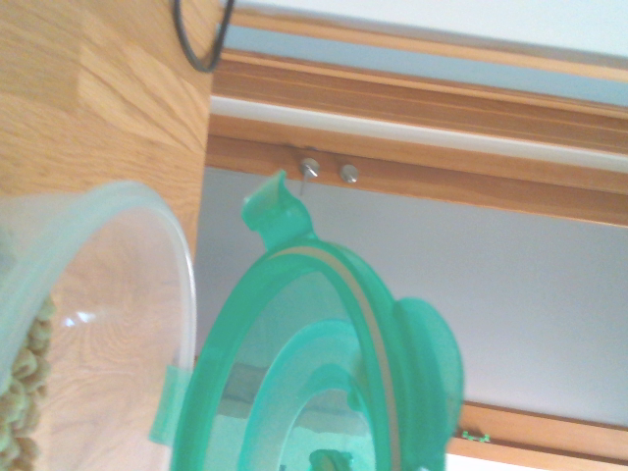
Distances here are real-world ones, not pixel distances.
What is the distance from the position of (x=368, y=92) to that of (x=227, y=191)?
623mm

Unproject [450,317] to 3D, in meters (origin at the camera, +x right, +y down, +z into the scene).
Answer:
(0.470, 0.302, 2.075)

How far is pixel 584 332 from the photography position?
81.14 inches

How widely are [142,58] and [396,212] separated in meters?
1.74

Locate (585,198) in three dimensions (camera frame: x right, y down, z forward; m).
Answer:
(0.912, -0.109, 2.030)

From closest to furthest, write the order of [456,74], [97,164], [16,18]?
[16,18] → [97,164] → [456,74]

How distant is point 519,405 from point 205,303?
115.6cm

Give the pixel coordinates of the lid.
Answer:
(324, 374)

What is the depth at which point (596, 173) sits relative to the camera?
2009mm

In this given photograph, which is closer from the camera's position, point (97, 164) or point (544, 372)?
point (97, 164)

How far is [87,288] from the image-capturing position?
32.5cm

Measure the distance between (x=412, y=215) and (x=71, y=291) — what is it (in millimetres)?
1806

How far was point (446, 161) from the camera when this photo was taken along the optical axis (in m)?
2.01

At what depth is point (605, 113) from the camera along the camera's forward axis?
173.7cm

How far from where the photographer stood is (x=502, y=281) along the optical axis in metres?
2.06

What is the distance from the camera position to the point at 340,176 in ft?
6.69

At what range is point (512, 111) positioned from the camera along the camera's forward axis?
1.76m

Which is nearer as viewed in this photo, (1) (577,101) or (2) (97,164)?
(2) (97,164)
